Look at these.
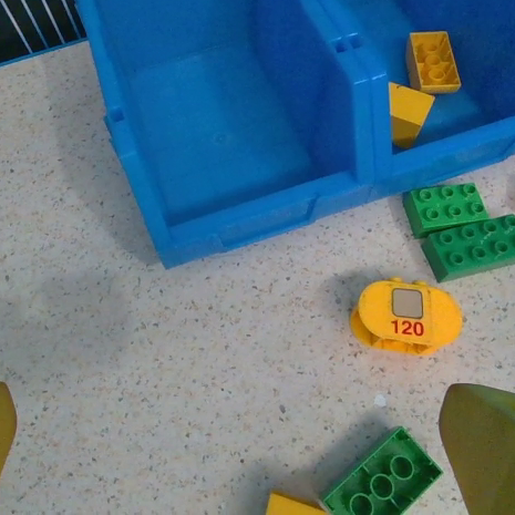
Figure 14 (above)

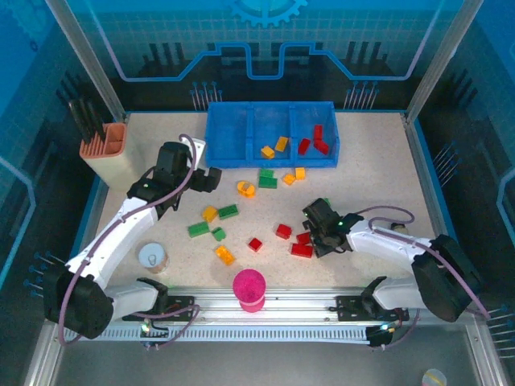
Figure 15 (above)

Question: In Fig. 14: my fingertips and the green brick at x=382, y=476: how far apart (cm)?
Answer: 20.4

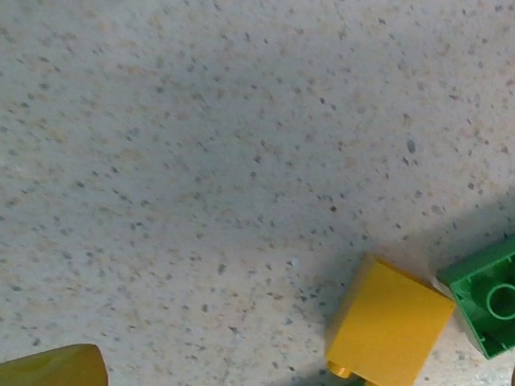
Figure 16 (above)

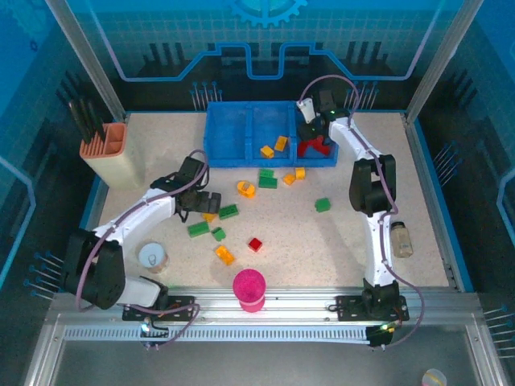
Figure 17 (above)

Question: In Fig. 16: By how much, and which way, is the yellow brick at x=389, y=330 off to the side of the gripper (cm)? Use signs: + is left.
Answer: -2.9

